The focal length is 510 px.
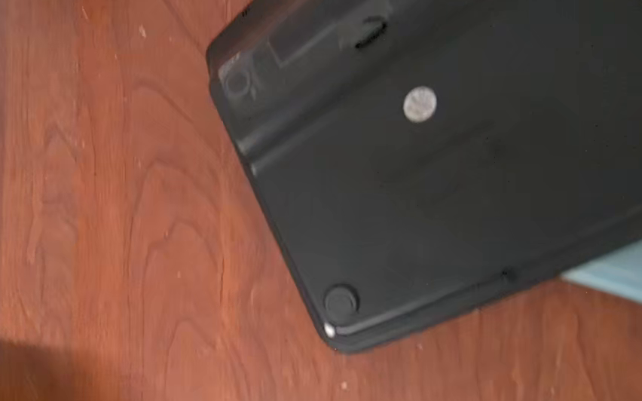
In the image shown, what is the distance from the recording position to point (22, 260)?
0.849ft

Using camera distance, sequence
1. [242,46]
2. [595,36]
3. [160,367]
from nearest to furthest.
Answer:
[595,36] → [242,46] → [160,367]

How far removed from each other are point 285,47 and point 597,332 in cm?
13.4

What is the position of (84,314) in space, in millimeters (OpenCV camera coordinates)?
(-123, 55, 243)

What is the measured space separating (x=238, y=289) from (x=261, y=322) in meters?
0.02

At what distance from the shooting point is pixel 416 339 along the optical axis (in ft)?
0.69

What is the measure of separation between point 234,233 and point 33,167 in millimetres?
133

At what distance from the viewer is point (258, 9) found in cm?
21.6

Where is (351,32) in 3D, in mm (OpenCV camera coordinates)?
(7, -51, 188)

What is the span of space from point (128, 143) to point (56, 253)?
71 millimetres

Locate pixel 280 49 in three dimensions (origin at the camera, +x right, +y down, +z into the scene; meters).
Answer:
(-0.017, -0.050, 0.195)

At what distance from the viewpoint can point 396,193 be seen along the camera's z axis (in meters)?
0.18

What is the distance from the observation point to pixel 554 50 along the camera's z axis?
174 mm

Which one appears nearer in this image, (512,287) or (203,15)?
(512,287)

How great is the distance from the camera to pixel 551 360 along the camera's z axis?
0.658 feet

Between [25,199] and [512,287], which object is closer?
[512,287]

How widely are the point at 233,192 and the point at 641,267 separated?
0.14 meters

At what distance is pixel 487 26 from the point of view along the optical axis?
18.2 cm

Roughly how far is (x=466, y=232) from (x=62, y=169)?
201 mm

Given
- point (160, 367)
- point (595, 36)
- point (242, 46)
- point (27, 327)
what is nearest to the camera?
point (595, 36)

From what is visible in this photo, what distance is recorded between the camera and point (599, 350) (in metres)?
0.20

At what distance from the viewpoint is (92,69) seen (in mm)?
264
